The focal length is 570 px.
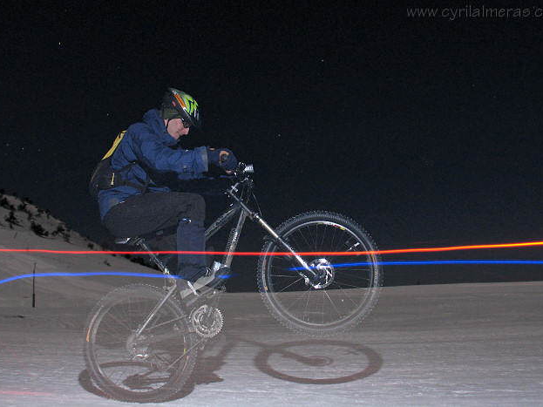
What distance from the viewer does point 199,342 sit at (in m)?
3.99

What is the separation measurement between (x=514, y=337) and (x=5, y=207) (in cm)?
3140

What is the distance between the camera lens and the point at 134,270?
2864 cm

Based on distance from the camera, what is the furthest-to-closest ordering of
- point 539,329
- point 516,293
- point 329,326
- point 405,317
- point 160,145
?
point 516,293
point 405,317
point 539,329
point 329,326
point 160,145

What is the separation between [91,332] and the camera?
12.9 feet

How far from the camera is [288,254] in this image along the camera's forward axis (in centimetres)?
448

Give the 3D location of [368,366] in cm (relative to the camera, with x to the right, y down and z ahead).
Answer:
(82, 138, 486)

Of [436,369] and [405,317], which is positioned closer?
[436,369]

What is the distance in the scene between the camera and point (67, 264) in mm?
25443

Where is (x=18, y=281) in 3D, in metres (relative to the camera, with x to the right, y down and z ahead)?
(-8.40, 2.61, 19.01)

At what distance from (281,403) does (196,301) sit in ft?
3.09

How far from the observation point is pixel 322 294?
4805 mm

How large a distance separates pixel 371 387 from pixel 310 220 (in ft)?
4.33

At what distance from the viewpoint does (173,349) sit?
397 centimetres

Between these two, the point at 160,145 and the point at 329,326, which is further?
the point at 329,326

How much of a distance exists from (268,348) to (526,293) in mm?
8621

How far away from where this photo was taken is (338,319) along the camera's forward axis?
15.4ft

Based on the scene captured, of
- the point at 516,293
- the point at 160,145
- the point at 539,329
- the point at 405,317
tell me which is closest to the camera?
the point at 160,145

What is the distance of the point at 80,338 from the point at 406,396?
4.41 meters

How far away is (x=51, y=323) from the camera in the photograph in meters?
8.61

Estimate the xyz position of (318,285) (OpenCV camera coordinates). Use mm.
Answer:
(364, 633, 4445)

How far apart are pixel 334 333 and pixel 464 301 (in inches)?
296

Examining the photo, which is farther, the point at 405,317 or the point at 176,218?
the point at 405,317
